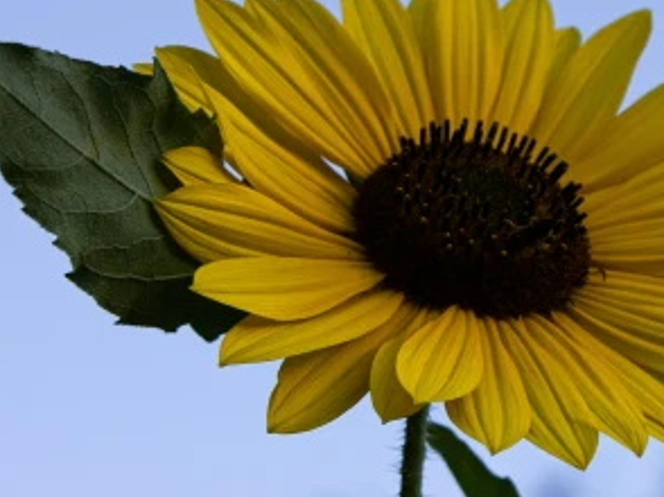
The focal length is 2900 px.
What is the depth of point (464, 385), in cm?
40.5
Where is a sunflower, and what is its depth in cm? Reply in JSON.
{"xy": [477, 215], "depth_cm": 43.6}
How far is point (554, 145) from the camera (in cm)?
48.0
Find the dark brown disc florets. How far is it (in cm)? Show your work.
Location: (475, 222)
Edges: (357, 190), (588, 254)
Apparent size = sqrt((588 - 357)**2 + (254 - 190)**2) = 240 px
Actual size ~ 3.7 cm
Distance from the camera = focal length * actual size / apparent size = 2900 * 3.7 / 240 = 44.7 cm
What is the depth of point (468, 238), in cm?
43.6
